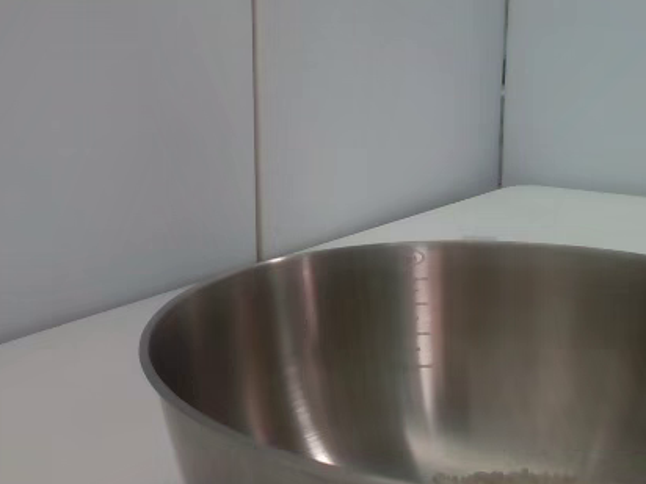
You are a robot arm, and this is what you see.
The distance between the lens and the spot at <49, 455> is 410 millimeters.
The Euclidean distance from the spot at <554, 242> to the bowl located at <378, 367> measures 415 millimeters.
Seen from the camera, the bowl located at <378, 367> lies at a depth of 377 millimeters.
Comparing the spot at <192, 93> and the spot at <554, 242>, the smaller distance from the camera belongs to the spot at <192, 93>.
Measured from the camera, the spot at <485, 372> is 380 millimeters away.
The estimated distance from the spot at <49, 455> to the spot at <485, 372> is 189 millimeters.
